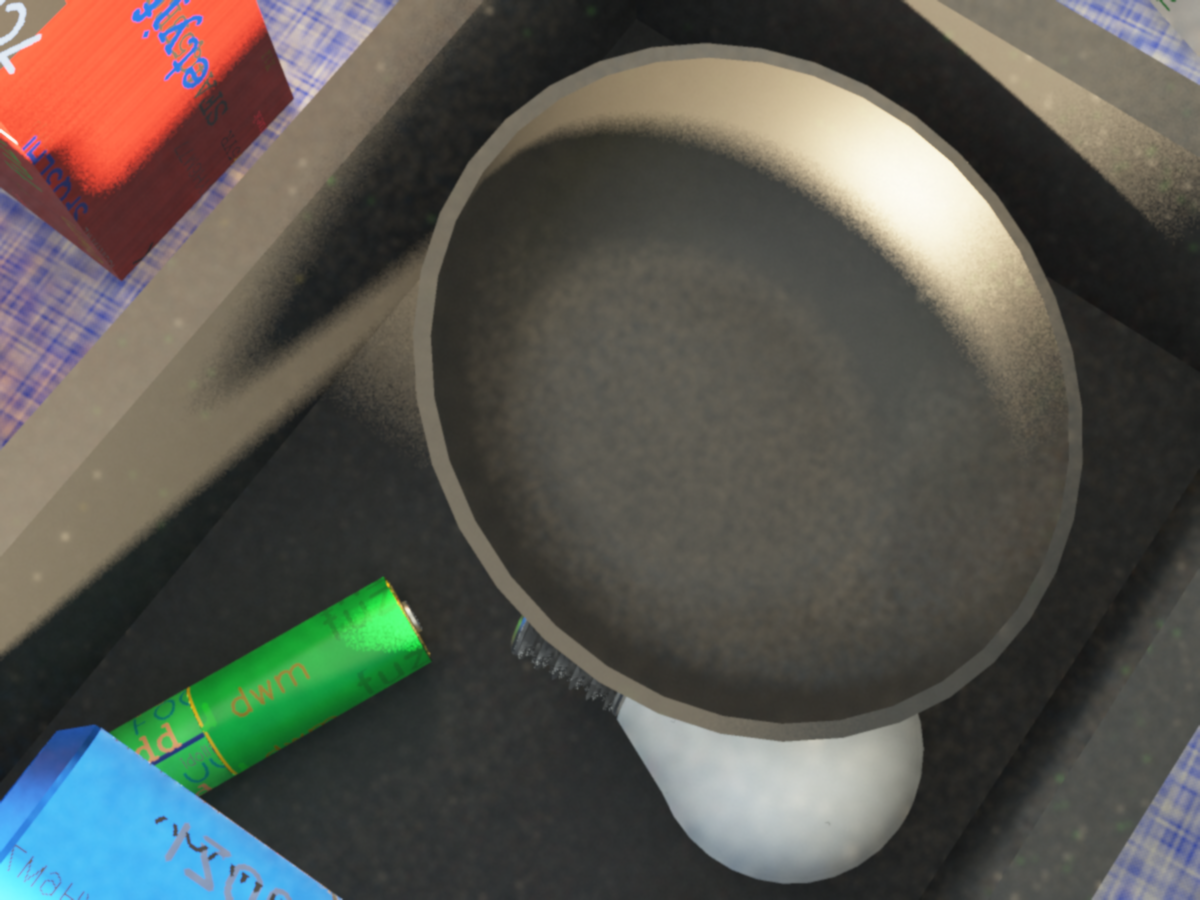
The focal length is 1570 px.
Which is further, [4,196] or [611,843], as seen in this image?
[4,196]

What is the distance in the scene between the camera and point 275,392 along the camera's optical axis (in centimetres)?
34.0

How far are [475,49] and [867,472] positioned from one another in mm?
118

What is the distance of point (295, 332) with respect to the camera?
1.082ft

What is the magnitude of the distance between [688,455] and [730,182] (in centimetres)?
5.6

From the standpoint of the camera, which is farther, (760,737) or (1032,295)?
(1032,295)

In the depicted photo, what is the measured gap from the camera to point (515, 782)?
33.6 centimetres

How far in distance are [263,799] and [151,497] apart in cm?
7.1

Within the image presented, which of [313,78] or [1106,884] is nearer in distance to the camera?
[1106,884]

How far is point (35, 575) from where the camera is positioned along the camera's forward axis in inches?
11.60

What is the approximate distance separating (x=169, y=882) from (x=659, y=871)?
0.437ft

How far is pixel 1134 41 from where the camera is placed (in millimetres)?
392

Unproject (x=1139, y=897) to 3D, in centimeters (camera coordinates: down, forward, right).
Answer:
(9.4, 33.0, 11.4)

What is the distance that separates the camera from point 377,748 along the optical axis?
1.112ft

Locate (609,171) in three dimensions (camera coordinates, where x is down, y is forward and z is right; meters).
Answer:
(-0.054, 0.303, 0.002)

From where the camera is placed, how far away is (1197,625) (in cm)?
27.2

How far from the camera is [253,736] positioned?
1.057ft

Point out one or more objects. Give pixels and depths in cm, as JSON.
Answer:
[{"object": "bowl", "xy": [748, 392], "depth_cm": 31.4}]
